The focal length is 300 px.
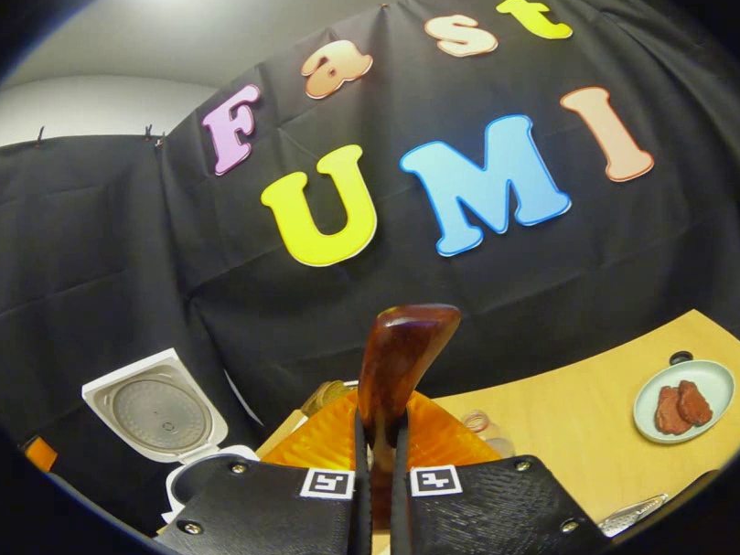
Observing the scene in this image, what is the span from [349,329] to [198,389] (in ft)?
1.49

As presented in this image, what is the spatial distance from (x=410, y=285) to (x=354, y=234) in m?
0.20

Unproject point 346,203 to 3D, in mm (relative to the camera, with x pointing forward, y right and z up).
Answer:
(741, -62, 217)

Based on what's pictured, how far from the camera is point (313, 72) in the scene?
695mm

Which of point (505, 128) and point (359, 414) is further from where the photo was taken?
point (505, 128)

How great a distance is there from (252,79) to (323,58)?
28.8 cm

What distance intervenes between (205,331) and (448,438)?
106.2 cm

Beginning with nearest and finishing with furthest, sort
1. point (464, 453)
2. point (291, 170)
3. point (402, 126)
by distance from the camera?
point (464, 453), point (402, 126), point (291, 170)

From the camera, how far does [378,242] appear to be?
0.73 metres

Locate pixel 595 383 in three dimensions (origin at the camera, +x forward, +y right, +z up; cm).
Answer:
(41.5, 43.7, -24.4)

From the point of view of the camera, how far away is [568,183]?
527 millimetres

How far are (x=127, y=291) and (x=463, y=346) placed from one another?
1223 millimetres

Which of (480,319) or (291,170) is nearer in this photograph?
(480,319)

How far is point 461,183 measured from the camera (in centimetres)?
62.8

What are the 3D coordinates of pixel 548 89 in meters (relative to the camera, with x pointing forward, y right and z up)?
(0.479, 0.441, 0.522)

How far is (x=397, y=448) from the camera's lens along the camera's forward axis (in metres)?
0.09

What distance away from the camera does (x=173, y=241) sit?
92.1 cm

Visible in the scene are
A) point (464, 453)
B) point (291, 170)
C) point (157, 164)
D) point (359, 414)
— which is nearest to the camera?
point (464, 453)

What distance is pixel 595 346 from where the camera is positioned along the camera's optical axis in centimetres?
56.1

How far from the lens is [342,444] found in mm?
92

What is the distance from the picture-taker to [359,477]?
7.1 centimetres

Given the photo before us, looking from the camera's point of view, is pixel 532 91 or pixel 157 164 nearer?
pixel 532 91

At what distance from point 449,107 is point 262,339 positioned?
0.95m
